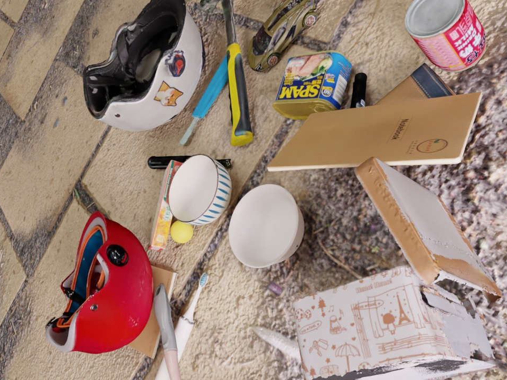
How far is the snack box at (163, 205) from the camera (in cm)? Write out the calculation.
Edges: (175, 160), (156, 251)
Physical size ≈ 16.6 cm
Size in pixels = √((175 - 156)² + (251 - 160)²) = 93 px
Focal length ≈ 480 px
Distance = focal length · physical size / size in pixels = 480 · 16.6 / 93 = 85.7 cm
